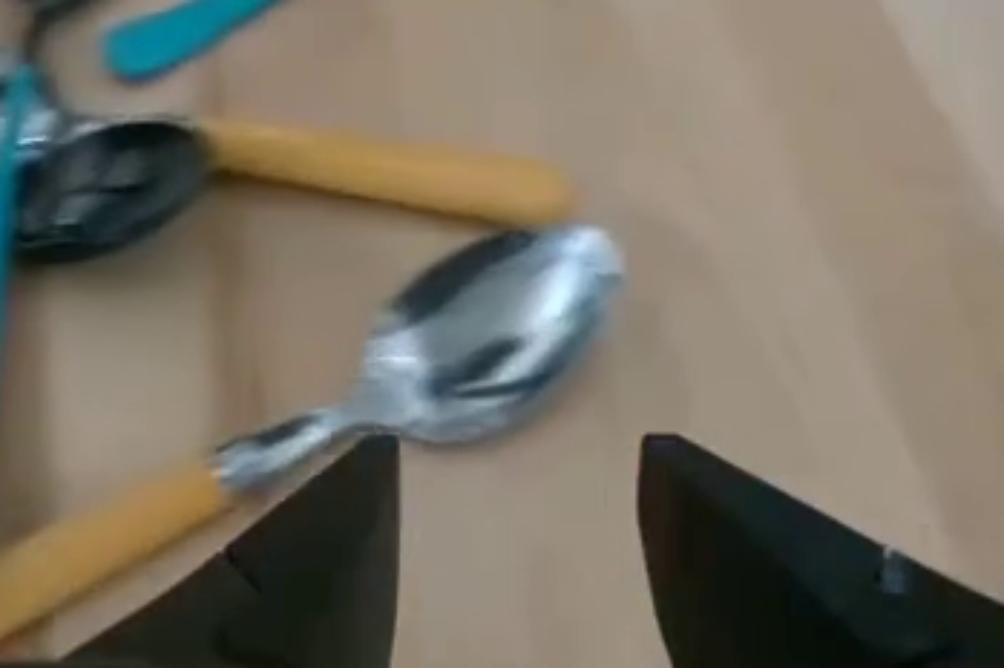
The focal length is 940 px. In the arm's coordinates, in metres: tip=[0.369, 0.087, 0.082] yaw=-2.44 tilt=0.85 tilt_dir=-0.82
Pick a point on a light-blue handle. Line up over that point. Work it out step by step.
Light-blue handle: pixel (151, 44)
Spot straight below the gripper: (507, 609)
Gap right in the image ≈ -0.092 m
Gap up in the image ≈ 0.150 m
Image right, in the arm's axes = (cos(yaw), sin(yaw)) = (cos(-2.44), sin(-2.44)) = (-0.764, -0.645)
Image up, in the arm's axes = (-sin(yaw), cos(yaw)) = (0.645, -0.764)
Move = gap right × image right + gap up × image up = -0.092 × (-0.764, -0.645) + 0.150 × (0.645, -0.764) = (0.167, -0.055) m
Target = tip + move = (0.369, 0.087) + (0.167, -0.055) = (0.536, 0.032) m
Length of the move = √(0.167² + (-0.055)²) = 0.176 m
Already lined up (within 0.02 m)? 0.176 ≥ 0.02, so no
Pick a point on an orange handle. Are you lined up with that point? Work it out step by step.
Orange handle: pixel (50, 568)
Spot straight below the gripper: (507, 609)
Gap right in the image ≈ -0.092 m
Gap up in the image ≈ 0.007 m
Image right, in the arm's axes = (cos(yaw), sin(yaw)) = (cos(-2.44), sin(-2.44)) = (-0.764, -0.645)
Image up, in the arm's axes = (-sin(yaw), cos(yaw)) = (0.645, -0.764)
Move = gap right × image right + gap up × image up = -0.092 × (-0.764, -0.645) + 0.007 × (0.645, -0.764) = (0.075, 0.054) m
Target = tip + move = (0.369, 0.087) + (0.075, 0.054) = (0.444, 0.141) m
Length of the move = √(0.075² + 0.054²) = 0.092 m
Lined up (within 0.02 m)? 0.092 ≥ 0.02, so no
